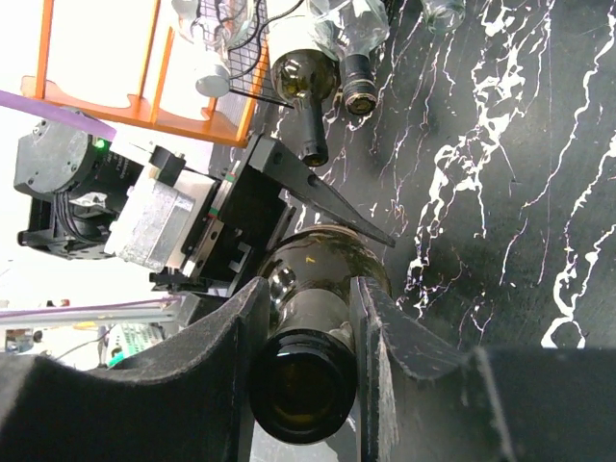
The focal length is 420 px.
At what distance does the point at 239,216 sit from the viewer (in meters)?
0.27

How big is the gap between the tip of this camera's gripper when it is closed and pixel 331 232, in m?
0.09

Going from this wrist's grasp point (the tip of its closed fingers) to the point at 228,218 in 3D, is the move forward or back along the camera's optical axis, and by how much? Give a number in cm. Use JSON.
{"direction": "forward", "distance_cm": 11.6}

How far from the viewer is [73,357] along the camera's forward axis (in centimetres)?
135.1

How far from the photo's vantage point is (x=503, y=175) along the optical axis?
31.1 cm

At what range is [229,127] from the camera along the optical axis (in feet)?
2.34

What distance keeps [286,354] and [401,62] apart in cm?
37.7

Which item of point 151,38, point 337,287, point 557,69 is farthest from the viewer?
point 151,38

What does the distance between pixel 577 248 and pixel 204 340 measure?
0.868 ft

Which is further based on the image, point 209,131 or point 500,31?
point 209,131

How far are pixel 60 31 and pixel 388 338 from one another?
0.64 meters

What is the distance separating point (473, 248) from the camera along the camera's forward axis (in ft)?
1.08

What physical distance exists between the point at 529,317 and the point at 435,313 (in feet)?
0.28

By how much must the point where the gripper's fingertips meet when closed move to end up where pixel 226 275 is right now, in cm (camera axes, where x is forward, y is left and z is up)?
(14.5, 5.8, -1.2)

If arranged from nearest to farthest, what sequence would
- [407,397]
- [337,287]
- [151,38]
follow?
1. [407,397]
2. [337,287]
3. [151,38]

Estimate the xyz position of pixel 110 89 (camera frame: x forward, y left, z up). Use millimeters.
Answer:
(623, 286, 206)

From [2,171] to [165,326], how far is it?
1.460 feet

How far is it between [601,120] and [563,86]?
1.52 inches

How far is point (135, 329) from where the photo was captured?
98.3cm

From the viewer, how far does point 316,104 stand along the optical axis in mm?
456

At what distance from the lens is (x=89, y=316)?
858 millimetres

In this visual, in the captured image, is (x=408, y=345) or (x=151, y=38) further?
(x=151, y=38)

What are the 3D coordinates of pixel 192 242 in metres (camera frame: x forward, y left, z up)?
(0.265, 0.072, -0.007)

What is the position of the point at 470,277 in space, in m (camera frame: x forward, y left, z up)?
(0.329, -0.131, -0.038)

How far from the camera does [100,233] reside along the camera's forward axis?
12.96 inches

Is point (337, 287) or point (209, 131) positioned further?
point (209, 131)

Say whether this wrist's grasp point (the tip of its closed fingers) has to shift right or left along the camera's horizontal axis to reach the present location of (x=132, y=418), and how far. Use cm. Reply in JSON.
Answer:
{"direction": "left", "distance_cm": 2.3}
